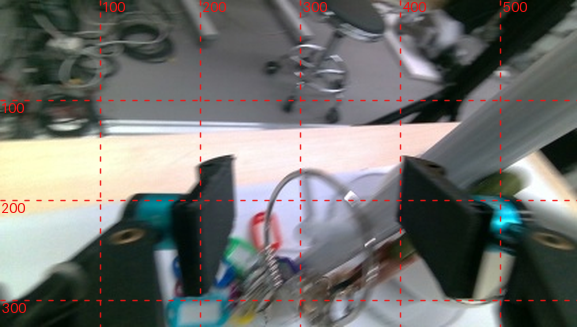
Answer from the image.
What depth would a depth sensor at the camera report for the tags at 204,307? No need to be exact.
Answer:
I'd say 218 mm.
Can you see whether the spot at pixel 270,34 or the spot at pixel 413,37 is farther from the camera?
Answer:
The spot at pixel 413,37 sits farther back.
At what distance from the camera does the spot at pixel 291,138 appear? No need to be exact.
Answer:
379 mm from the camera.
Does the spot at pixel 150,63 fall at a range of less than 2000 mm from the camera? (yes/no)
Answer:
yes
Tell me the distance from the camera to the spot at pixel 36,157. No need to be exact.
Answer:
252 mm or so.
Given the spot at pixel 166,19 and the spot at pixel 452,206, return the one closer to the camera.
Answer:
The spot at pixel 452,206 sits closer.
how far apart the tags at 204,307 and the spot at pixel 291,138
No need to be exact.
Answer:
That's roughly 222 mm.
